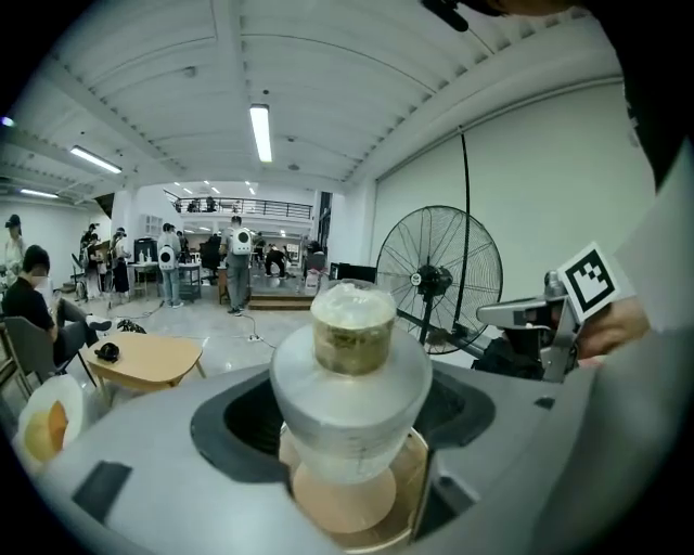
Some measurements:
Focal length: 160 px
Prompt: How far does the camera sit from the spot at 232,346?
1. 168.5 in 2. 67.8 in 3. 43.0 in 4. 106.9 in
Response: 2

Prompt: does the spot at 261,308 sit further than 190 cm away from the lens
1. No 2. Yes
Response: 2

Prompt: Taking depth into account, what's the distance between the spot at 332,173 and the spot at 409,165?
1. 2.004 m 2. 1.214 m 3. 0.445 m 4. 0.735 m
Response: 1

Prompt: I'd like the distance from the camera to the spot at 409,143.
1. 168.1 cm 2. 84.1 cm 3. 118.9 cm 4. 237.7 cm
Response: 1

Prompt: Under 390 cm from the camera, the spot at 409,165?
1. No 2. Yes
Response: 2

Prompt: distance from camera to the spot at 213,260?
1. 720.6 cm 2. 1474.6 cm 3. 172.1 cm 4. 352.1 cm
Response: 4

